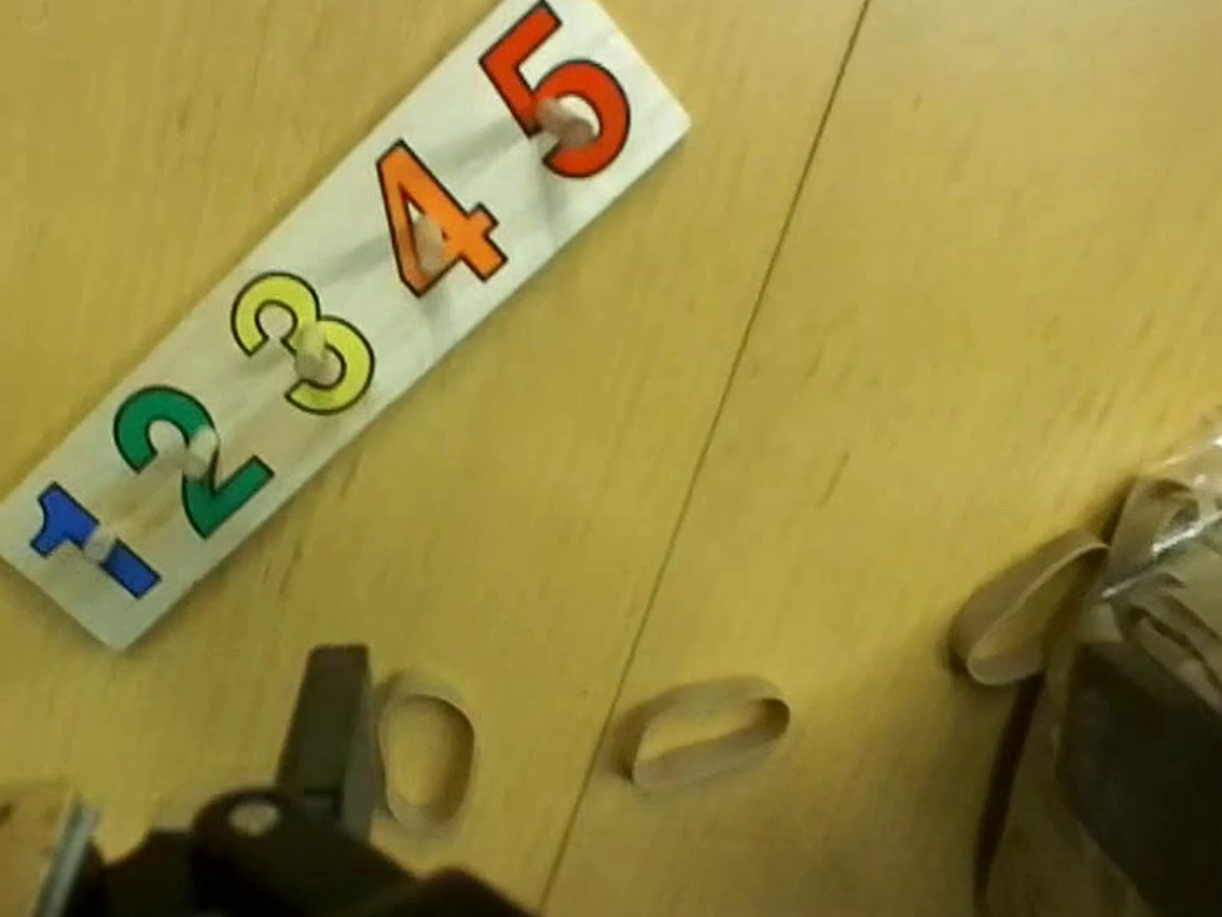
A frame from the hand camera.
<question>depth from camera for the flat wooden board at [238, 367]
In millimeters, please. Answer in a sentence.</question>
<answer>The flat wooden board at [238, 367] appears at a camera distance of 334 millimeters.</answer>
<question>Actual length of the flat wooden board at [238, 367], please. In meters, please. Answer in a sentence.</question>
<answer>Physically, the flat wooden board at [238, 367] is about 0.214 meters in length.</answer>
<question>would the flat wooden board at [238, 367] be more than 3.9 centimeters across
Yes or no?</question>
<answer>yes</answer>
